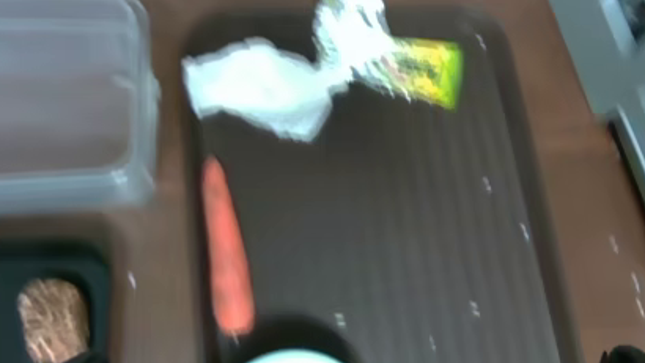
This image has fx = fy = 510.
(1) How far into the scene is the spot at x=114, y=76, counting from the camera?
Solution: Looks like 43.2 centimeters.
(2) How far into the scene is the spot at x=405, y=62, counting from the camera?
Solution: Looks like 46.1 centimeters.
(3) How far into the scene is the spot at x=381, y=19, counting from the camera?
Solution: Looks like 46.2 centimeters.
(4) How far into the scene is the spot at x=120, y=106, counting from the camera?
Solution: Looks like 42.6 centimeters.
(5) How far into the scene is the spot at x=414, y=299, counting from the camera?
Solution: Looks like 40.8 centimeters.
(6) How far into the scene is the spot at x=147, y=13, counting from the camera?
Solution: Looks like 45.5 centimeters.
